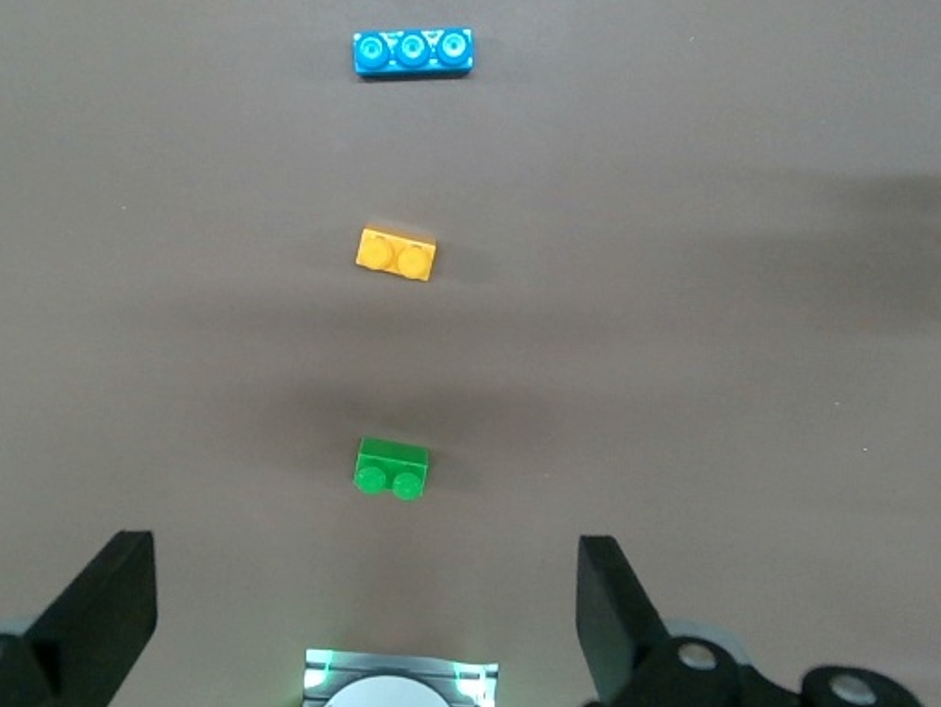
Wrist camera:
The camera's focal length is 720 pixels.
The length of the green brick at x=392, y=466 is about 0.062 m.
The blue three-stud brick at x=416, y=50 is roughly 0.035 m across.
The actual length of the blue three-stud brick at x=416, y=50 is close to 0.092 m.
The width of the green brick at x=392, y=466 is 0.042 m.
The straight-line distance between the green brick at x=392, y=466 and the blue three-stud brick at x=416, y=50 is 0.352 m.
